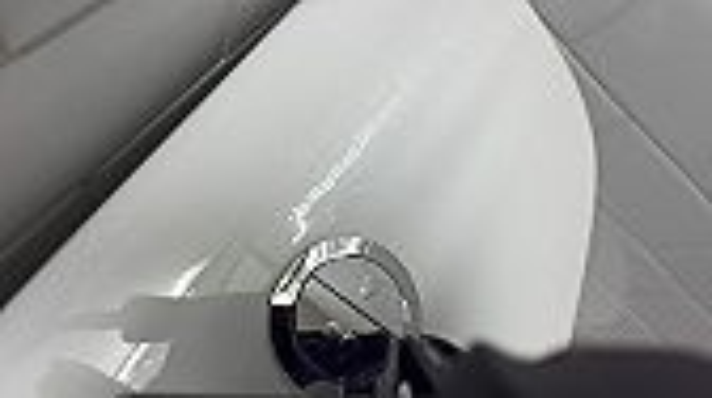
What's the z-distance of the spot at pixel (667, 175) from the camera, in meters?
0.340 m
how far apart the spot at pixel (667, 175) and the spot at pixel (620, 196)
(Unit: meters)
0.046 m
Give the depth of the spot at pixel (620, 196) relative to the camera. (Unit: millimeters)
380 mm
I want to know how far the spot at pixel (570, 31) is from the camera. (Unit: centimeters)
30.7 cm
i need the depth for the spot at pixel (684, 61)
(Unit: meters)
0.278 m
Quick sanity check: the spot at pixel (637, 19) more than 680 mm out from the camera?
nope
